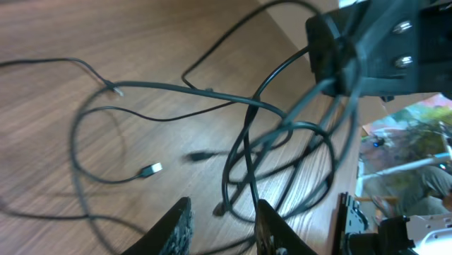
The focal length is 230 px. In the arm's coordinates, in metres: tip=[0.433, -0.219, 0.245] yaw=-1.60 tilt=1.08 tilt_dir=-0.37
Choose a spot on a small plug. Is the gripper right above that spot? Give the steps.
Small plug: pixel (148, 171)
Where the gripper would land: (114, 241)
Offset right in the image ≈ 0.026 m
Offset up in the image ≈ 0.098 m
Image right, in the arm's axes = (cos(yaw), sin(yaw)) = (cos(-1.60), sin(-1.60)) = (-0.029, -1.000)
Image up, in the arm's axes = (-sin(yaw), cos(yaw)) = (1.000, -0.029)
Move = offset right · image right + offset up · image up = 0.026 · (-0.029, -1.000) + 0.098 · (1.000, -0.029) = (0.097, -0.029) m
Goal = tip + move = (0.433, -0.219) + (0.097, -0.029) = (0.530, -0.248) m
Distance to move = √(0.097² + (-0.029)²) = 0.101 m
Lined up (within 0.02 m)? 0.101 ≥ 0.02, so no
